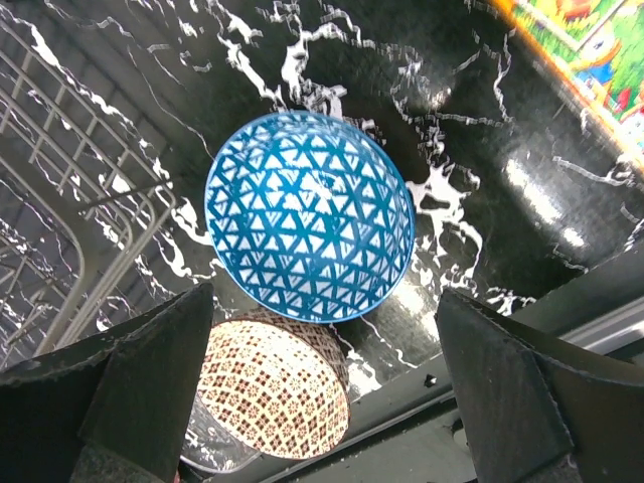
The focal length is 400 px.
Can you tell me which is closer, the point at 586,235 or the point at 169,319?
the point at 169,319

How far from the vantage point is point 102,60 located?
0.28 metres

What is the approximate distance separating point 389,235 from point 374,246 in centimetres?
1.2

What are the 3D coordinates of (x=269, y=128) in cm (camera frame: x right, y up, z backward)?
(-2.9, 6.1, -20.3)

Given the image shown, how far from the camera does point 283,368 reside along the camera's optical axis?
9.63 inches

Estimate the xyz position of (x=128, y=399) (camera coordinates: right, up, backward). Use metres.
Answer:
(-0.044, -0.035, -0.088)

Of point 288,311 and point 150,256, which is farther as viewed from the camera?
point 150,256

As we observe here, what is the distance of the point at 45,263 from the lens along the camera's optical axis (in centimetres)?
37.4

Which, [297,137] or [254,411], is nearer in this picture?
[297,137]

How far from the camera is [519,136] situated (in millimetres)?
215

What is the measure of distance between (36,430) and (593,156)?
0.25 metres

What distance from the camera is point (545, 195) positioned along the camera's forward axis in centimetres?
22.2

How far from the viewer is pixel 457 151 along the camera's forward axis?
0.23 m

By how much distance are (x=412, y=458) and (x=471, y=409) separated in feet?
0.81

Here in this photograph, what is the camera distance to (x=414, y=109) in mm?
226

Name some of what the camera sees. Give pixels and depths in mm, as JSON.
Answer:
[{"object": "blue bowl", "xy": [310, 216], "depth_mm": 247}]

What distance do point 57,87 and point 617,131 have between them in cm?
36.9

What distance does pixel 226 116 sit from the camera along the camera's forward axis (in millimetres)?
262
